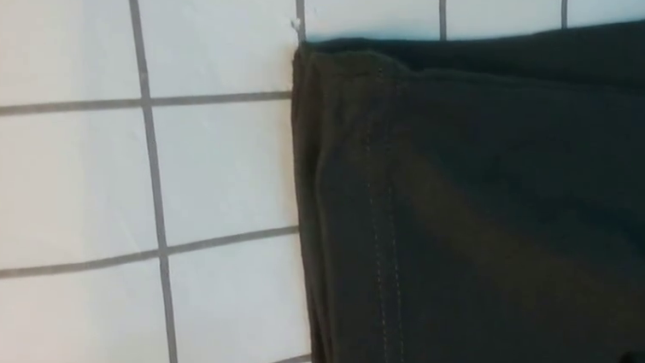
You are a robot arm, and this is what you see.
Q: Estimate the distance between the camera and the surface at (641, 17). In millimetres, please. A rough figure will do. Just the number.
A: 254
Q: What distance is the surface at (156, 113) from the camera at? In millimetres, please. A rough figure will do. Just the number.
A: 200
Q: How far off is the surface at (375, 232) from whoever took this picture? In millimetres, please. A rough figure will do. Just the number.
A: 225
Q: What's the depth of the surface at (213, 77) in this frame? In millimetres, please. A rough figure will do. Just the number.
A: 205
Q: i need the depth for the surface at (125, 97)
In millimetres, please. A rough figure will do. Just the number.
A: 196
Q: What's the camera depth reading for the surface at (225, 221)? In millimetres, please. A rough figure will do. Just the number.
A: 208
